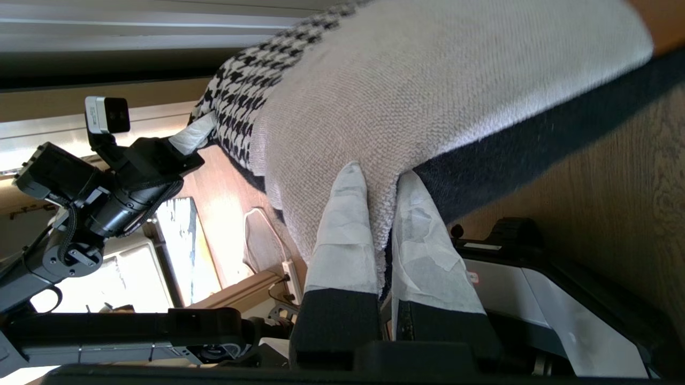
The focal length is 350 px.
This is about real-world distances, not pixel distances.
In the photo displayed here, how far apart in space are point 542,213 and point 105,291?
3.80 meters

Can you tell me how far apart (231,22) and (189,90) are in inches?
6.04

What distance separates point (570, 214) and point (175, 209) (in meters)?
2.83

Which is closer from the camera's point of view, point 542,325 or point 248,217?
point 542,325

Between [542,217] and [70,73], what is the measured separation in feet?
3.16

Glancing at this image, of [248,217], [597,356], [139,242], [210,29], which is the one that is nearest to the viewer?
[597,356]

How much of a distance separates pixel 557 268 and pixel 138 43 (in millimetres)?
782

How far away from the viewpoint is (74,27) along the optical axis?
0.51 meters

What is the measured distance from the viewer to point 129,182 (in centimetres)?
40.3

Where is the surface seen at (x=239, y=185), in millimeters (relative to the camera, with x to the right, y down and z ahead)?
(-543, -47, 1814)

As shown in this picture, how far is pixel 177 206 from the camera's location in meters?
2.77

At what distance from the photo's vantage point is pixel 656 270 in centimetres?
59.3

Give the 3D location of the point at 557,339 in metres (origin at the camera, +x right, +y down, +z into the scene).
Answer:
(0.321, 0.217, 0.507)

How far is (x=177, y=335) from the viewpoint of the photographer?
1.903ft

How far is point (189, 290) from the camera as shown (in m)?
3.21

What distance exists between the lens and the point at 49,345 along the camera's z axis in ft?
1.67

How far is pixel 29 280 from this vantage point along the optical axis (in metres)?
0.47

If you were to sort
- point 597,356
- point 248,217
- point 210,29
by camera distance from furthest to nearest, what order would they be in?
1. point 248,217
2. point 210,29
3. point 597,356

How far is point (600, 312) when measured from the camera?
0.46 meters

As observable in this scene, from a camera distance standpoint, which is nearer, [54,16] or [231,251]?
[54,16]

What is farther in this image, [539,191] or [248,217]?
[248,217]

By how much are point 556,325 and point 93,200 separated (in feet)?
2.15

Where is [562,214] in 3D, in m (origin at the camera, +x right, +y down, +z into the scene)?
(0.444, 0.041, 0.686)
